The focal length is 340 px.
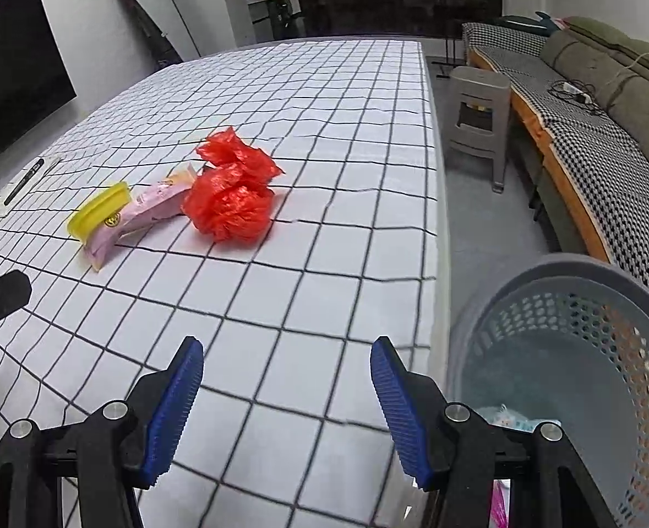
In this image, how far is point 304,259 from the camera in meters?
0.232

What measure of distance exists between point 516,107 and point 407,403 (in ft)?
5.431

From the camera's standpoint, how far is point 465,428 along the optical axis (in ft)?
0.231

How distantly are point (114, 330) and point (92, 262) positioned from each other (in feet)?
0.265

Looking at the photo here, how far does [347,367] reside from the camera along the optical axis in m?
0.174

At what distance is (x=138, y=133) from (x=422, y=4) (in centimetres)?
346.8

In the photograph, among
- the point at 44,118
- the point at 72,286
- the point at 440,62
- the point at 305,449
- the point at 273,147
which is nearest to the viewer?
the point at 305,449

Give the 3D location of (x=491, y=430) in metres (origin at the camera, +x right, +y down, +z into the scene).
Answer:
(0.043, 0.040, 0.069)

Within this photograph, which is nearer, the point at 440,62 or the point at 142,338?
the point at 142,338

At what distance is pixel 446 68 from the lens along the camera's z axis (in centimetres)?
288.2

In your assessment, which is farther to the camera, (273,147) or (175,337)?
(273,147)

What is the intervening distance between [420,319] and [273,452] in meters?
0.106

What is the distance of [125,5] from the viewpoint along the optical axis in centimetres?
142.5

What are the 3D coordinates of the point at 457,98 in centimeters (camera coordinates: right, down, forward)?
(61.4, -73.4, 131.1)

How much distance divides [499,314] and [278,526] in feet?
0.743

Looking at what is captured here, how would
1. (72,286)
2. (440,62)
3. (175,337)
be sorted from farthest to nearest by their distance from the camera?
1. (440,62)
2. (72,286)
3. (175,337)

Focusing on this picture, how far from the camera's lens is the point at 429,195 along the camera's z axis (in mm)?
270

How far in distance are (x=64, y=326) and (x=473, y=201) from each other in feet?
5.027

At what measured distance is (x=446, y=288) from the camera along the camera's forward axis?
205 millimetres

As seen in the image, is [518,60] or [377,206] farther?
[518,60]

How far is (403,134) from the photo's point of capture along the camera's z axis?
0.348m

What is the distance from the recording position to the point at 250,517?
121 mm

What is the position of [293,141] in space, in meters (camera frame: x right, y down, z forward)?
(-0.032, -0.134, 0.353)
